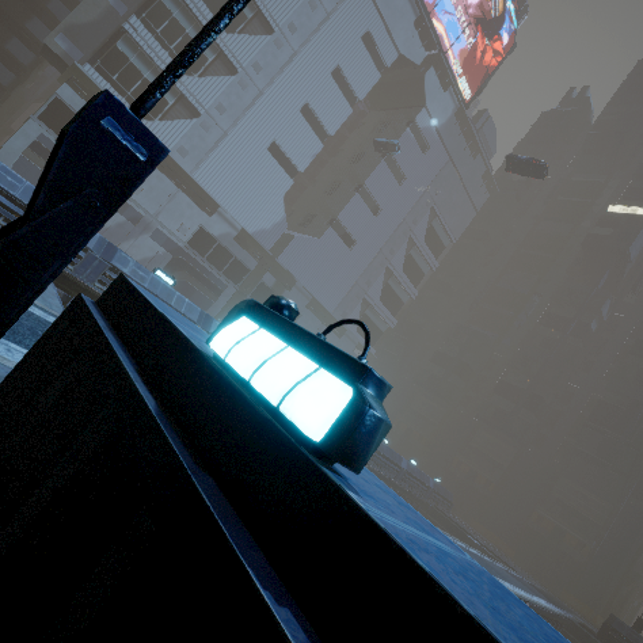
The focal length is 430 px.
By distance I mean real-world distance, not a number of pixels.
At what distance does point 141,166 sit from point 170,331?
143 centimetres

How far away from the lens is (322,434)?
1675 mm

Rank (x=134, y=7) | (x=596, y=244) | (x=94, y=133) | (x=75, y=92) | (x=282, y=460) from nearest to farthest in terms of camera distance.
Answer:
(x=282, y=460) < (x=94, y=133) < (x=75, y=92) < (x=134, y=7) < (x=596, y=244)

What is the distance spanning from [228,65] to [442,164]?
3408 cm

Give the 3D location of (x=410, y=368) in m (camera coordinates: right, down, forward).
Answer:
(15.40, 8.17, 73.41)

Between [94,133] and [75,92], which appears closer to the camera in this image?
[94,133]

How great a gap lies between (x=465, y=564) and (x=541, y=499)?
191 feet

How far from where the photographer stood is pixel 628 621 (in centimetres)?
5184

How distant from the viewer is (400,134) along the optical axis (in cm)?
5965

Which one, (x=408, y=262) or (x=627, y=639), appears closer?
(x=627, y=639)

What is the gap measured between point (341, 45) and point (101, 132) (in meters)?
56.8

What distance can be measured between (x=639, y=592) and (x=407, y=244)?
55263mm

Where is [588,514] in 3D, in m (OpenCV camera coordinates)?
(30.14, 21.90, 46.45)

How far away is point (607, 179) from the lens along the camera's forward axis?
229 ft

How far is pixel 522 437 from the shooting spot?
5236 centimetres

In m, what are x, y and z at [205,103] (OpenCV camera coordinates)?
(-11.46, -21.71, 45.06)

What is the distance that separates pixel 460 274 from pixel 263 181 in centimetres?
3962

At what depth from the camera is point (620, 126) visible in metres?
70.8

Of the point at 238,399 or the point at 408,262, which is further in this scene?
the point at 408,262

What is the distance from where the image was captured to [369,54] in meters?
53.4

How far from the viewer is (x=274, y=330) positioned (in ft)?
7.46

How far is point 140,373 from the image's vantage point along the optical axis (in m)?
2.81

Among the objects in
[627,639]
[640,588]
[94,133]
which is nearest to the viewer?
[94,133]
